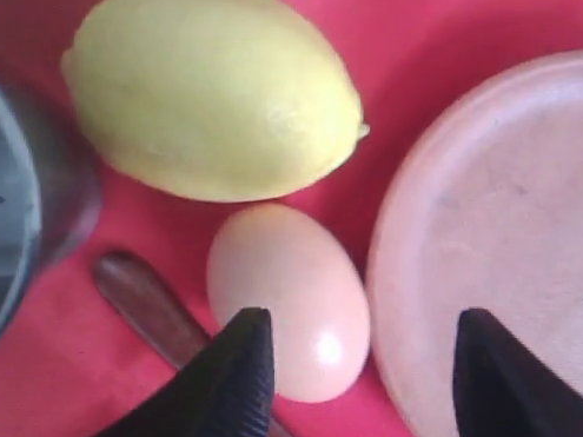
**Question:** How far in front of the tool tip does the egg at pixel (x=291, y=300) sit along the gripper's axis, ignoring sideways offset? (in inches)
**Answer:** 1.1 inches.

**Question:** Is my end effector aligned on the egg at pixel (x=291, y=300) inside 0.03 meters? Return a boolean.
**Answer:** True

